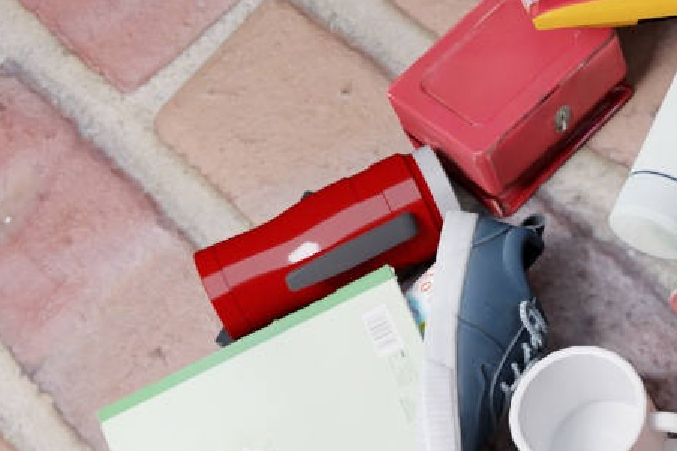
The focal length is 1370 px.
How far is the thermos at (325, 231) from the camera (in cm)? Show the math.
Edges: (209, 301), (452, 187)
True size across the line of sight ≈ 20.3 cm
Apparent size = √((452 - 209)² + (301 - 187)²) = 268 px
Depth = focal length × true size / apparent size = 1370 × 20.3 / 268 = 103.8 cm
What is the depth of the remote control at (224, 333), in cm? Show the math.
Edges: (311, 193), (219, 346)
True size across the line of sight ≈ 14.4 cm
Apparent size = √((311 - 219)² + (346 - 193)²) = 179 px
Depth = focal length × true size / apparent size = 1370 × 14.4 / 179 = 110.2 cm
